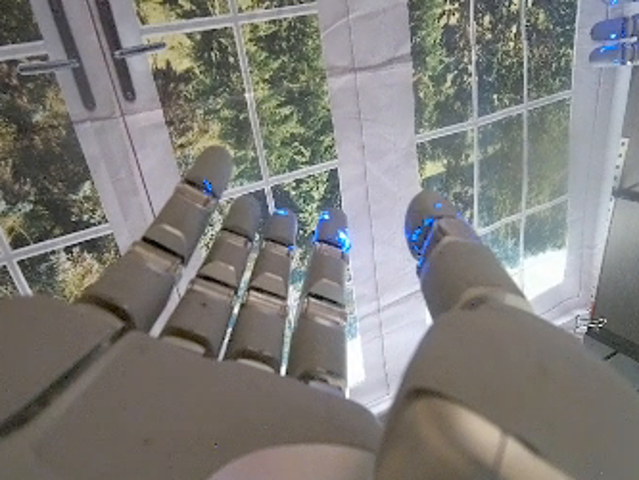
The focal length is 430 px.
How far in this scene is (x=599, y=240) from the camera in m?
1.004

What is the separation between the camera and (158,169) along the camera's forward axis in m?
0.545

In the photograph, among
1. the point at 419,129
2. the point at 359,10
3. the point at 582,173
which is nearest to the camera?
the point at 359,10

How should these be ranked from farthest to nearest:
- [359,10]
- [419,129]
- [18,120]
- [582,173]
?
1. [582,173]
2. [419,129]
3. [359,10]
4. [18,120]

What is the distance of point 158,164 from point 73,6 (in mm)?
170

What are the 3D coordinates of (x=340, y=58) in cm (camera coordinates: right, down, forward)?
(2.9, -23.3, 61.1)

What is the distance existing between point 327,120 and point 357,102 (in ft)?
0.178

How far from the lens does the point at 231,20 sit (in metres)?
0.537

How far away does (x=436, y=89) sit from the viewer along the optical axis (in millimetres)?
695

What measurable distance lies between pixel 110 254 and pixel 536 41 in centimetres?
76.3

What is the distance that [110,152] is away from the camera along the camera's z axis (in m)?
0.515

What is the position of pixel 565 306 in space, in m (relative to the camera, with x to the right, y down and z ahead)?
(0.582, 0.146, 1.014)

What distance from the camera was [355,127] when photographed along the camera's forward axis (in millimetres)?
650

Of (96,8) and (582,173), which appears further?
(582,173)

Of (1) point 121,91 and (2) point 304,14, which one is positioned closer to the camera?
(1) point 121,91

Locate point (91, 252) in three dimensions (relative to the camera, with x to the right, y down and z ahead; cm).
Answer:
(-28.8, 1.5, 54.0)

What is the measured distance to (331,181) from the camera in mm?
655

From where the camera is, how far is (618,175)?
1.861 metres

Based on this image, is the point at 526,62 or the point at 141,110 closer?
the point at 141,110

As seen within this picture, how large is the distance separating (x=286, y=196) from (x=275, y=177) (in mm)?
32

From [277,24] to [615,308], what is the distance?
211.4 centimetres

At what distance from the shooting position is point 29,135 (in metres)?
0.476

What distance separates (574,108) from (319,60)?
55.4 cm
